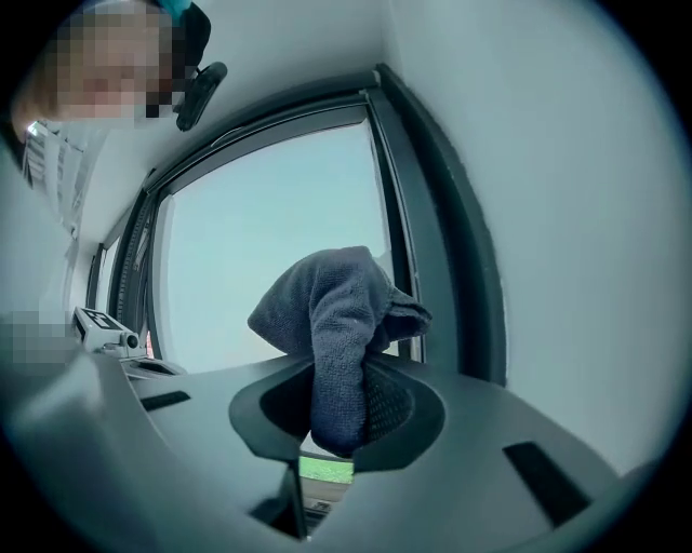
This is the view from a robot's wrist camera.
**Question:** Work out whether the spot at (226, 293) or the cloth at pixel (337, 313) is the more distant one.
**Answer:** The spot at (226, 293) sits farther back.

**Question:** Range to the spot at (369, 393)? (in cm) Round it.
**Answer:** The spot at (369, 393) sits about 8 centimetres away.

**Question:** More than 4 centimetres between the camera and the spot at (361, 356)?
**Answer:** yes

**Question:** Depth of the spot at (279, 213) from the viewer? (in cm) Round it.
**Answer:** Its depth is about 36 centimetres.

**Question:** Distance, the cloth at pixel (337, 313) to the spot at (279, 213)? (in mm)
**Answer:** roughly 359 millimetres

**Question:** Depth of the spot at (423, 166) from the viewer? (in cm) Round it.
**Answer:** Roughly 16 centimetres from the viewpoint.

